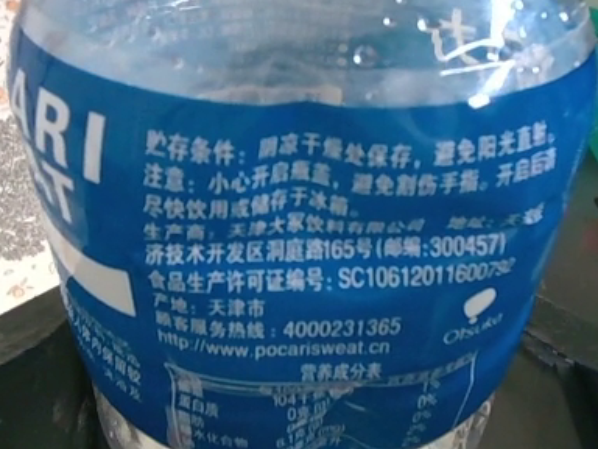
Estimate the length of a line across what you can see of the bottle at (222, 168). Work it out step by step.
Real size ≈ 5.7 cm
Opposite edges: (31, 168), (576, 168)
Size in the image = 576 − 31 = 545 px
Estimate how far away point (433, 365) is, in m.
0.069
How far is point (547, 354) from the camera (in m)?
0.080
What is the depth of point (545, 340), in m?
0.085
